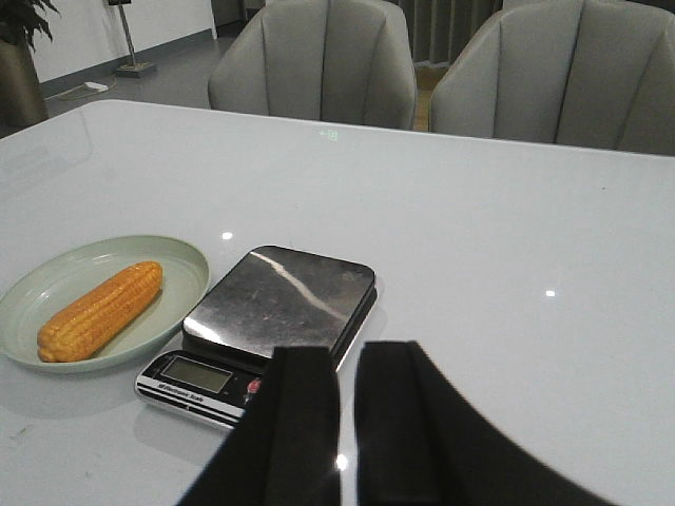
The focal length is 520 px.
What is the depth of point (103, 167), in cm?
82.5
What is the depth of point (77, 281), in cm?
55.1
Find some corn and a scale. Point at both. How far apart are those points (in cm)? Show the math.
Corn: at (85, 326), depth ≈ 44.4 cm
Scale: at (282, 297), depth ≈ 46.5 cm
Gap across the image ≈ 16.5 cm
Depth gap = 46.5 - 44.4 = 2.1 cm
Distance = √(gap across the image² + depth gap²) = √(16.5² + 2.1²) = 16.6 cm
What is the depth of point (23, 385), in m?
0.444
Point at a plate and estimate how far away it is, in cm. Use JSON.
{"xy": [45, 290], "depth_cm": 53.6}
